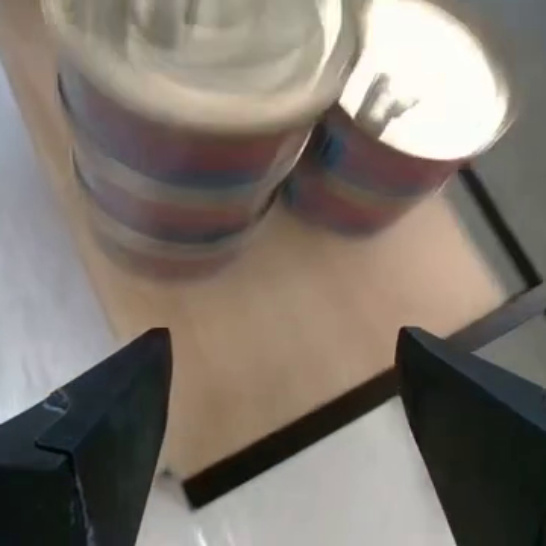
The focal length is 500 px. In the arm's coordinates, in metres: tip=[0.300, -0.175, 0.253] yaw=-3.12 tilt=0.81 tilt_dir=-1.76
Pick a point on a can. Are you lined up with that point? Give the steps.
Can: pixel (422, 114)
Going straight down, the gripper lands at: (215, 426)
Gap right in the image ≈ 0.064 m
Gap up in the image ≈ 0.107 m
Image right, in the arm's axes = (cos(yaw), sin(yaw)) = (cos(-3.12), sin(-3.12)) = (-1.000, -0.022)
Image up, in the arm's axes = (-sin(yaw), cos(yaw)) = (0.022, -1.000)
Move = gap right × image right + gap up × image up = 0.064 × (-1.000, -0.022) + 0.107 × (0.022, -1.000) = (-0.062, -0.108) m
Goal = tip + move = (0.300, -0.175) + (-0.062, -0.108) = (0.238, -0.283) m
Length of the move = √((-0.062)² + (-0.108)²) = 0.125 m
Lined up (within 0.02 m)? 0.125 ≥ 0.02, so no
